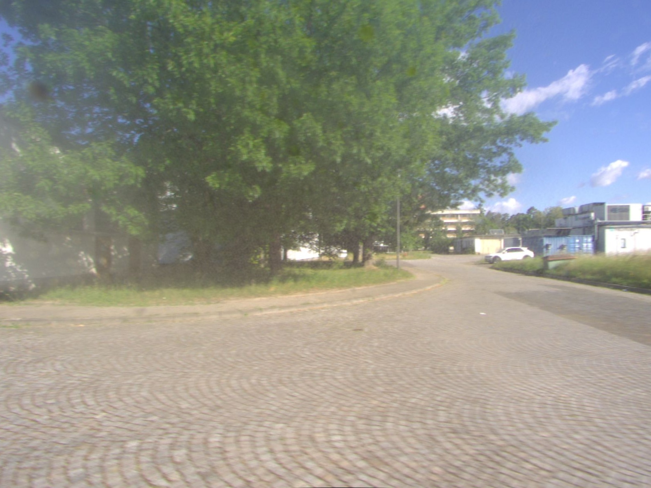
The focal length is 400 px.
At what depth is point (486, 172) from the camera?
2403cm

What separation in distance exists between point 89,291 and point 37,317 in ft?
7.73

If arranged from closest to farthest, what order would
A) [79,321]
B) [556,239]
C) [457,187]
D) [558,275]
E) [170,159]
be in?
[79,321], [170,159], [558,275], [457,187], [556,239]

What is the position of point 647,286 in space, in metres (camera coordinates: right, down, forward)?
(12.08, 1.51, 14.51)

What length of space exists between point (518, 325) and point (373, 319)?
300cm

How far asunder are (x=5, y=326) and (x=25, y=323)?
14.7 inches

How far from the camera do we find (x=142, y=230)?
10.5 m

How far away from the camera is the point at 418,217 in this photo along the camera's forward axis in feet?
94.3

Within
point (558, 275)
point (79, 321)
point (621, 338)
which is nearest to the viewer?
point (621, 338)

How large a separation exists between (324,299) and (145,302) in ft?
15.9

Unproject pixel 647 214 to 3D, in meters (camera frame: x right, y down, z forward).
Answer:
(31.81, -2.78, 38.30)

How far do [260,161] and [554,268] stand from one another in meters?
20.3

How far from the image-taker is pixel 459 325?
7.87 m

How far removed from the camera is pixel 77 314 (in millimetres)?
9421

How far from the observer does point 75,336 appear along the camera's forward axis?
7578 millimetres

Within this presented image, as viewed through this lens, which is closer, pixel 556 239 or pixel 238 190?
pixel 238 190

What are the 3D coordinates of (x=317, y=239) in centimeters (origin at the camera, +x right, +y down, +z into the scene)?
(-55, -27, 2712)

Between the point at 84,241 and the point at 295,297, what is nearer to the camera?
the point at 295,297

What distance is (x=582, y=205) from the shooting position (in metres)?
44.2

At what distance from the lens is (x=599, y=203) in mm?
42054

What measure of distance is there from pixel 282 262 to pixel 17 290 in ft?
26.7

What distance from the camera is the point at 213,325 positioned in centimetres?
854

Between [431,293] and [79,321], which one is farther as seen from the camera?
[431,293]
